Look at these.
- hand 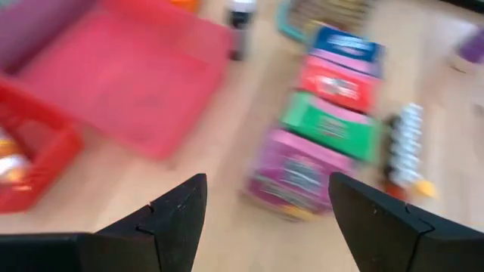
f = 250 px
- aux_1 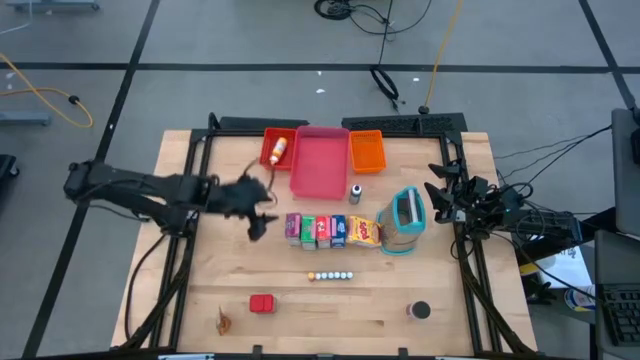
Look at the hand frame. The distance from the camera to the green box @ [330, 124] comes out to 7.9 in.
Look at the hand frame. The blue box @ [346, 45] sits 9.5 in from the camera.
